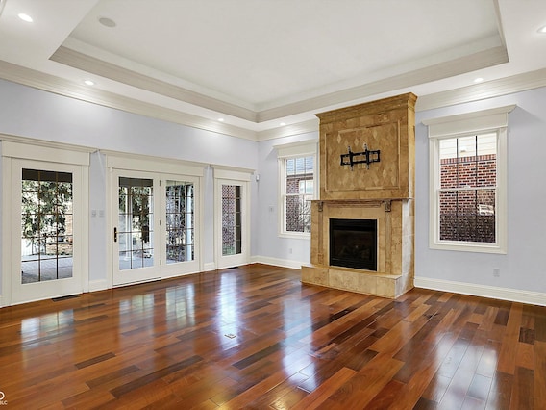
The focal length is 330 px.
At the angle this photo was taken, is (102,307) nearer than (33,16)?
No

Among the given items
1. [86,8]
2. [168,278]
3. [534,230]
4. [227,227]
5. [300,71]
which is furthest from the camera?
[227,227]

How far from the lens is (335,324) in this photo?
3.70 m

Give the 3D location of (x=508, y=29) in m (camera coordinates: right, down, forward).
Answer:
(2.43, -1.80, 3.33)

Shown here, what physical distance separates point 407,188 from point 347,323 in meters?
2.51

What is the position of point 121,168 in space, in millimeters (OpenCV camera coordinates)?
(-2477, -591, 5537)

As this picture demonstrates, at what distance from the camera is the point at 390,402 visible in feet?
7.24

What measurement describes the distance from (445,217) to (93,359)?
5011mm

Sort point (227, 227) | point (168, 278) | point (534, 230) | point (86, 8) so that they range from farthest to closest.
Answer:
1. point (227, 227)
2. point (168, 278)
3. point (534, 230)
4. point (86, 8)

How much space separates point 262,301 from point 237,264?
2.85 m

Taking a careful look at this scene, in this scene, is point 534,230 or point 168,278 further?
point 168,278

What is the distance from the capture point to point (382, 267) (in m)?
5.21

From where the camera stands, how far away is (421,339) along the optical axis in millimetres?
3252

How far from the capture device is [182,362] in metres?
2.83

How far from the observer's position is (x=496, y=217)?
15.4ft

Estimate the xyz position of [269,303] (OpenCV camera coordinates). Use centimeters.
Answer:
(-4, 134, 451)

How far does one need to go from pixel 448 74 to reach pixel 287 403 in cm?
454

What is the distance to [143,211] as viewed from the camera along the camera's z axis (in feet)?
19.3

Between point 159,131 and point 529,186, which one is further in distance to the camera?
point 159,131

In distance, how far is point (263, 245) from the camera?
7758mm

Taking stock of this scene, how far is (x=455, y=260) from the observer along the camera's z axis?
16.4 ft

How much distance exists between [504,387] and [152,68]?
5.67 metres

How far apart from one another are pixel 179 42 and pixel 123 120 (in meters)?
1.91
